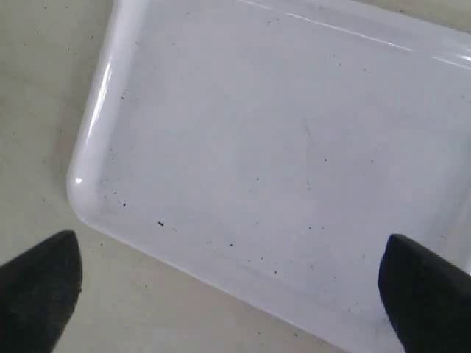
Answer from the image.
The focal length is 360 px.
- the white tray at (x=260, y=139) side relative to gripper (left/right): right
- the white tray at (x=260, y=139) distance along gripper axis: 0.122 m
